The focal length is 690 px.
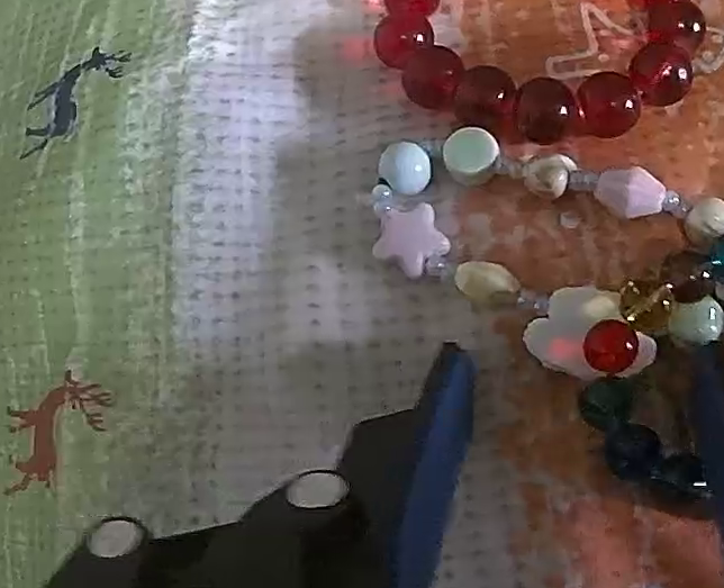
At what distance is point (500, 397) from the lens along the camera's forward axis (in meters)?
0.119

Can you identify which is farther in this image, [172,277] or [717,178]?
[172,277]

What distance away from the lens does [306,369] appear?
0.425ft

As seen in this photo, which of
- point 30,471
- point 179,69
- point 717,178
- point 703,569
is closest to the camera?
point 703,569

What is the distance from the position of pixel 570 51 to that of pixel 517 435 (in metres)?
0.082

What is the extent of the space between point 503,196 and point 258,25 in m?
0.077

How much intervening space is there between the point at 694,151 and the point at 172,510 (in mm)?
125

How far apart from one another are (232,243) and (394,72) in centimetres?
5.0

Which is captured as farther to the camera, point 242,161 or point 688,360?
point 242,161

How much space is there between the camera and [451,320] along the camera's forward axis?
4.94 inches

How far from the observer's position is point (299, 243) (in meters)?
0.138

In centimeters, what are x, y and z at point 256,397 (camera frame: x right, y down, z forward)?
(-2.1, 2.0, 13.0)

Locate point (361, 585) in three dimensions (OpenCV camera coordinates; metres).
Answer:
(-0.002, 0.030, 0.069)

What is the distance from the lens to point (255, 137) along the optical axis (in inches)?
5.85

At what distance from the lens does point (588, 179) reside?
0.123 metres

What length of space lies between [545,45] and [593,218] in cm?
4.3

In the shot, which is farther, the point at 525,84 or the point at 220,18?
the point at 220,18

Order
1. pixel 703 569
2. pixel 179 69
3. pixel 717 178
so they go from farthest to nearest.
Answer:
pixel 179 69 → pixel 717 178 → pixel 703 569

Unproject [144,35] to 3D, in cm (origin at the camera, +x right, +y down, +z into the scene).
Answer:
(-6.1, -6.4, 16.9)

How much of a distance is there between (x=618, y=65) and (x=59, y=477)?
150 mm

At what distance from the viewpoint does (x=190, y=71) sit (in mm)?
160

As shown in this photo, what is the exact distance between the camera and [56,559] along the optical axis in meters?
0.131

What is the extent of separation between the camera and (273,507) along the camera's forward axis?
8.1cm
